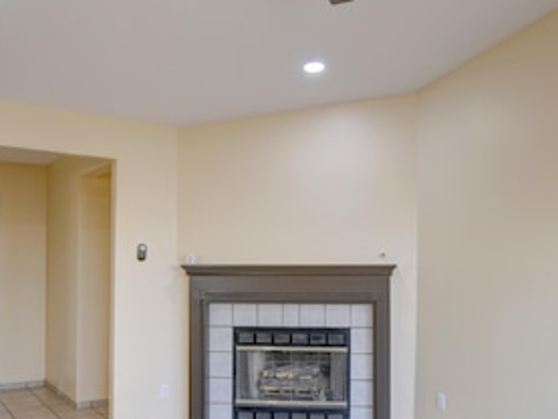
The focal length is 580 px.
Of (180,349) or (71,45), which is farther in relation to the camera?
(180,349)

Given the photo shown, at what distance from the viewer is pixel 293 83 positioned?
4.31m

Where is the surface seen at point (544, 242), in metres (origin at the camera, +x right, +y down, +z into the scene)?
(1.68, 0.21, 3.39)

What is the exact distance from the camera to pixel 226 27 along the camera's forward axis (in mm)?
3416

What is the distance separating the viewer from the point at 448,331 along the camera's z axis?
405 cm

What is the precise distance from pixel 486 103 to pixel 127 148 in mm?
2925

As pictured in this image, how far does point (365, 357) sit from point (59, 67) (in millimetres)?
2938

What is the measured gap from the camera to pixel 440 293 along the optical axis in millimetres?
4152

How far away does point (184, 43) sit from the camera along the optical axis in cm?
363

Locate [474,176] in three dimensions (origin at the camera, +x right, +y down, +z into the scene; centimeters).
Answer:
(140, -23, 396)

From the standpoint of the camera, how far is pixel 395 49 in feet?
12.1

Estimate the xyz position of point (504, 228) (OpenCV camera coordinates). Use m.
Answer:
(1.52, 0.13, 3.67)

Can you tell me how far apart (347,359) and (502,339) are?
53.7 inches

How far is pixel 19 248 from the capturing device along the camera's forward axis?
6853 millimetres

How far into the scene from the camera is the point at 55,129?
4.83 meters

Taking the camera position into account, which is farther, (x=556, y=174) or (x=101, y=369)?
(x=101, y=369)

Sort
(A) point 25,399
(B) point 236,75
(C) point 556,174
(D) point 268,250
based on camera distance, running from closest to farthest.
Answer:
(C) point 556,174 < (B) point 236,75 < (D) point 268,250 < (A) point 25,399

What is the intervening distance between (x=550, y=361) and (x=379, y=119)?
7.55 feet

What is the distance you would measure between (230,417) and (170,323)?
3.15 ft

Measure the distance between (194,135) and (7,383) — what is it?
362 cm

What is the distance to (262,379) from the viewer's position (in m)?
4.88

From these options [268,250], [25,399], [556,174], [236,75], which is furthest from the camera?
[25,399]

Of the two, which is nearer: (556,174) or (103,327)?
(556,174)
